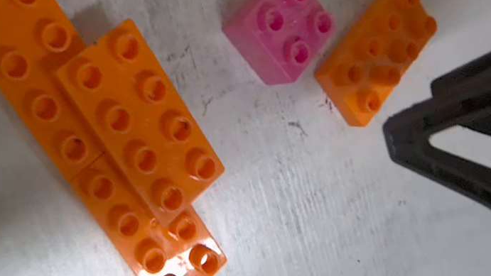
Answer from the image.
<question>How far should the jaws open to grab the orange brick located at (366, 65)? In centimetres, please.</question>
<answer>3.2 centimetres</answer>
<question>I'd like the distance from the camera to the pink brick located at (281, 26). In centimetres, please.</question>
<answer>17.9 centimetres</answer>
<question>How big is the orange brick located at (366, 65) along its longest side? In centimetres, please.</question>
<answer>6.3 centimetres</answer>
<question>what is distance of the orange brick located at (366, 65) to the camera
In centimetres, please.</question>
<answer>21.1 centimetres</answer>
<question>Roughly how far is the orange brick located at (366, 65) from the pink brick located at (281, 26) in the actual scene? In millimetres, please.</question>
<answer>56 millimetres</answer>
